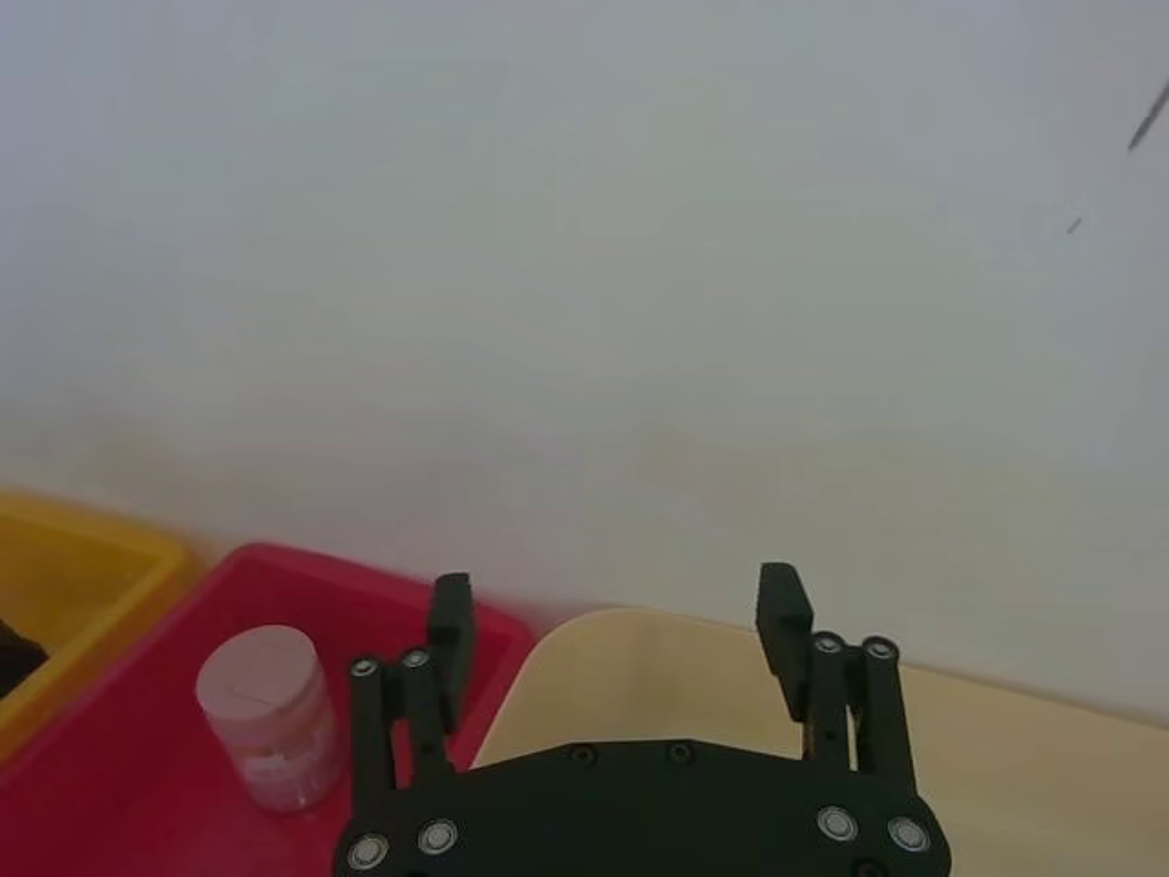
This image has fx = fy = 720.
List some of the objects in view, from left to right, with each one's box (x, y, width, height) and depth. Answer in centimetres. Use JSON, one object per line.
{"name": "red plastic bin", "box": [0, 544, 533, 333], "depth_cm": 34.0}
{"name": "yellow plastic bin", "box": [0, 491, 197, 271], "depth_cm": 42.3}
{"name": "black object", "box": [0, 621, 47, 77], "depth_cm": 35.7}
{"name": "pink lidded jar", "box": [195, 625, 147, 188], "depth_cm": 30.4}
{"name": "black object", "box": [332, 563, 618, 314], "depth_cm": 8.9}
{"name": "beige plastic bin", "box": [479, 610, 690, 267], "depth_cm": 33.1}

